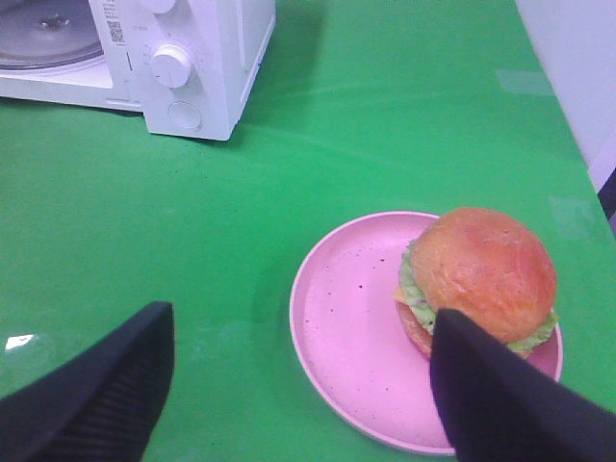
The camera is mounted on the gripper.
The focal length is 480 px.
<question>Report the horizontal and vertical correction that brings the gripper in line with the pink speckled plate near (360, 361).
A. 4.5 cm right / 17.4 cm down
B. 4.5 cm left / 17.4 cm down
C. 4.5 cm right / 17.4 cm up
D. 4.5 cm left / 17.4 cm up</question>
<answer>A</answer>
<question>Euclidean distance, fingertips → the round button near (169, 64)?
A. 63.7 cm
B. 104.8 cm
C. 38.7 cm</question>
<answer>C</answer>
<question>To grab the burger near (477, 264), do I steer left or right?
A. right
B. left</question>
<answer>A</answer>
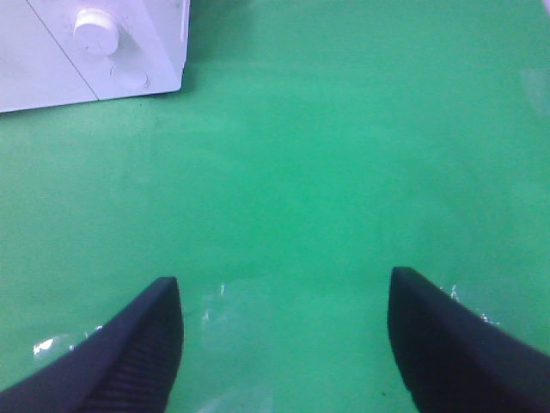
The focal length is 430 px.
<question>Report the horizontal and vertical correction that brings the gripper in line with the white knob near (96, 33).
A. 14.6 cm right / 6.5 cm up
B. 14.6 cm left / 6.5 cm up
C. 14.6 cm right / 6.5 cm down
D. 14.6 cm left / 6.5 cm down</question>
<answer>B</answer>
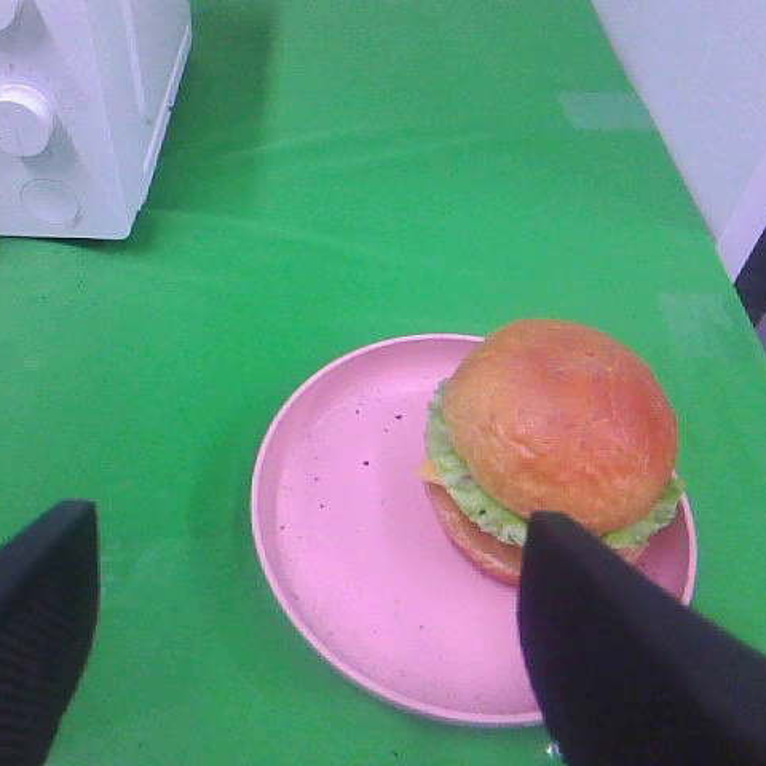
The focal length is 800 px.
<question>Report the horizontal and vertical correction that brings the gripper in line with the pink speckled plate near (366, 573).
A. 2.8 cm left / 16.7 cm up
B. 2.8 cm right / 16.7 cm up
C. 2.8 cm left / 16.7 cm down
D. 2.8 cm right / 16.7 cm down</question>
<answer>D</answer>
